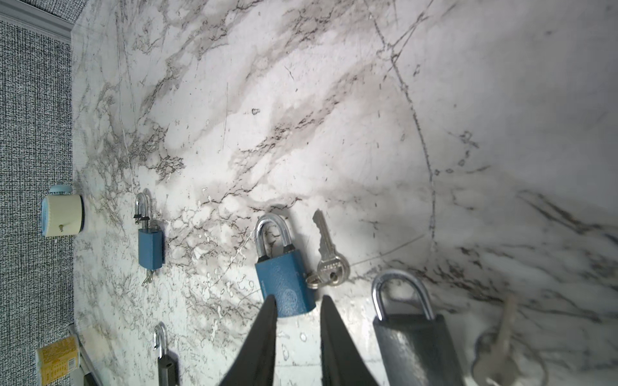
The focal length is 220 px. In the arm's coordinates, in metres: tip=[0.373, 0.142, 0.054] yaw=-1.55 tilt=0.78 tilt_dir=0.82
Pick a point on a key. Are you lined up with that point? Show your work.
Key: pixel (329, 261)
Where the gripper would land if it went straight down: (337, 278)
Error right in the picture ≈ -0.005 m
Error up in the picture ≈ 0.009 m
Picture right, in the arm's axes = (cos(yaw), sin(yaw)) = (cos(-1.55), sin(-1.55)) = (0.021, -1.000)
Picture up, in the arm's axes = (-sin(yaw), cos(yaw)) = (1.000, 0.021)
Move = error right × picture right + error up × picture up = -0.005 × (0.021, -1.000) + 0.009 × (1.000, 0.021) = (0.009, 0.005) m
New position = tip + move = (0.373, 0.142) + (0.009, 0.005) = (0.382, 0.147) m
Length of the move = √(0.009² + 0.005²) = 0.010 m
Lined up (within 0.02 m)? 0.010 < 0.02, so yes
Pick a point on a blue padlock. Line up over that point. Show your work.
Blue padlock: pixel (284, 280)
Where the gripper would land if it went straight down: (337, 278)
Error right in the picture ≈ -0.029 m
Error up in the picture ≈ -0.003 m
Picture right, in the arm's axes = (cos(yaw), sin(yaw)) = (cos(-1.55), sin(-1.55)) = (0.021, -1.000)
Picture up, in the arm's axes = (-sin(yaw), cos(yaw)) = (1.000, 0.021)
Move = error right × picture right + error up × picture up = -0.029 × (0.021, -1.000) + (-0.003) × (1.000, 0.021) = (-0.004, 0.029) m
New position = tip + move = (0.373, 0.142) + (-0.004, 0.029) = (0.369, 0.171) m
Length of the move = √((-0.004)² + 0.029²) = 0.029 m
Lined up to begin with (within 0.02 m)? 0.029 ≥ 0.02, so no
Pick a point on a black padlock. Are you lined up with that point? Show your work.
Black padlock: pixel (414, 337)
Where the gripper would land if it went straight down: (337, 278)
Error right in the picture ≈ 0.042 m
Error up in the picture ≈ -0.013 m
Picture right, in the arm's axes = (cos(yaw), sin(yaw)) = (cos(-1.55), sin(-1.55)) = (0.021, -1.000)
Picture up, in the arm's axes = (-sin(yaw), cos(yaw)) = (1.000, 0.021)
Move = error right × picture right + error up × picture up = 0.042 × (0.021, -1.000) + (-0.013) × (1.000, 0.021) = (-0.012, -0.042) m
New position = tip + move = (0.373, 0.142) + (-0.012, -0.042) = (0.361, 0.100) m
Length of the move = √((-0.012)² + (-0.042)²) = 0.044 m
Lined up (within 0.02 m)? 0.044 ≥ 0.02, so no
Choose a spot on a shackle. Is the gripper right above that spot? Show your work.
Shackle: pixel (260, 240)
Where the gripper would land if it went straight down: (337, 278)
Error right in the picture ≈ -0.056 m
Error up in the picture ≈ 0.016 m
Picture right, in the arm's axes = (cos(yaw), sin(yaw)) = (cos(-1.55), sin(-1.55)) = (0.021, -1.000)
Picture up, in the arm's axes = (-sin(yaw), cos(yaw)) = (1.000, 0.021)
Move = error right × picture right + error up × picture up = -0.056 × (0.021, -1.000) + 0.016 × (1.000, 0.021) = (0.015, 0.056) m
New position = tip + move = (0.373, 0.142) + (0.015, 0.056) = (0.388, 0.198) m
Length of the move = √(0.015² + 0.056²) = 0.058 m
Lined up (within 0.02 m)? 0.058 ≥ 0.02, so no
